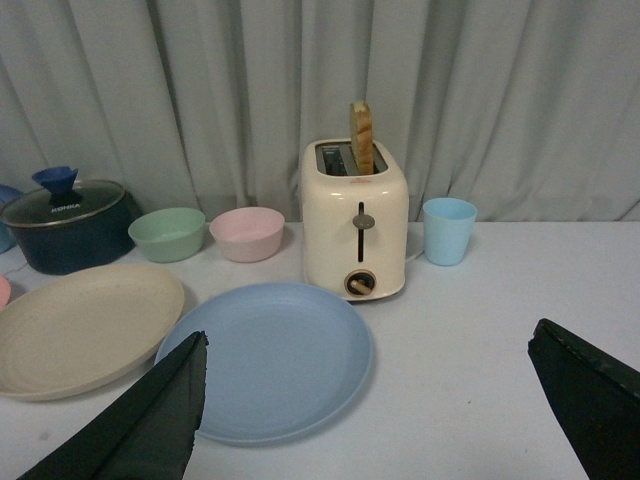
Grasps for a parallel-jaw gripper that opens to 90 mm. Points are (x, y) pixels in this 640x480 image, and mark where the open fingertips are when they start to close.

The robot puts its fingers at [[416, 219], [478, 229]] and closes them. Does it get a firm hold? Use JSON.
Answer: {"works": true}

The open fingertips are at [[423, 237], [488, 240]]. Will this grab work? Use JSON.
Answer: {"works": false, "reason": "slips"}

